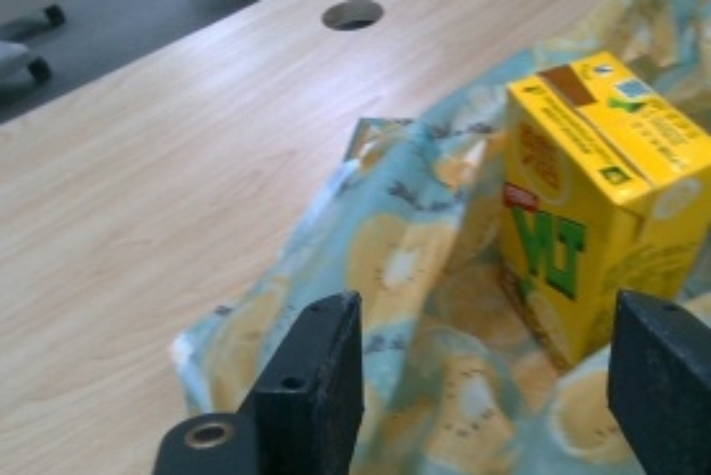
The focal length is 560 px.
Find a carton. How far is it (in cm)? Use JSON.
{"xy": [601, 188], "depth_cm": 15.2}
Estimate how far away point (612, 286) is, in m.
0.181
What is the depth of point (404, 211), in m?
0.184
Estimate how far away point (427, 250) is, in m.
0.173
